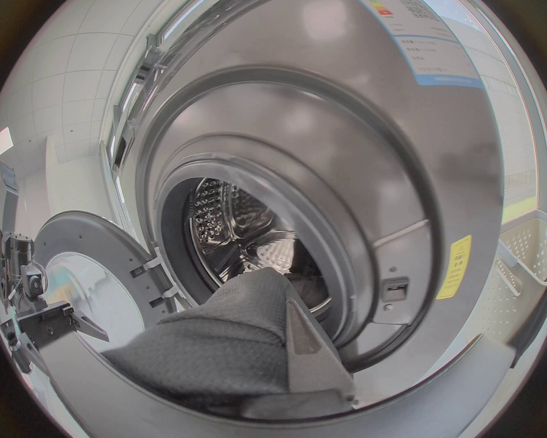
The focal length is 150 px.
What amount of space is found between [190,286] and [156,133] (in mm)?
290

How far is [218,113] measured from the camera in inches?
4.04

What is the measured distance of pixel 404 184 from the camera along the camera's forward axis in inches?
2.67

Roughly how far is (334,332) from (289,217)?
0.435 ft

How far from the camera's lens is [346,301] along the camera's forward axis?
0.354 feet

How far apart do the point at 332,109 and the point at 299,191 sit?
2.20 inches

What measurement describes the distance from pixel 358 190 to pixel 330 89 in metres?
0.063

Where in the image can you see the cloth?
(228, 342)

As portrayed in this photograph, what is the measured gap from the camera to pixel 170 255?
24.7 cm

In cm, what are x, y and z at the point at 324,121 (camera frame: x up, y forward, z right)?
(5.8, 7.6, 3.0)

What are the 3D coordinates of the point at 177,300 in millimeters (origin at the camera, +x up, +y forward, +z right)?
(-194, 289, -232)

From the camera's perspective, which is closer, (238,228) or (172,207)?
(172,207)

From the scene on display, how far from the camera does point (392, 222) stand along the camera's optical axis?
7.9 centimetres

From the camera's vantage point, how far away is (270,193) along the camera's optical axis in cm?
10.5

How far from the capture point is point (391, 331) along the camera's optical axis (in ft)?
0.336

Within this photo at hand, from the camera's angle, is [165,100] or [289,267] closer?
[165,100]

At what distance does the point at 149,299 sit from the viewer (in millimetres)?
232

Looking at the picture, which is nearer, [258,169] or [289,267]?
[258,169]
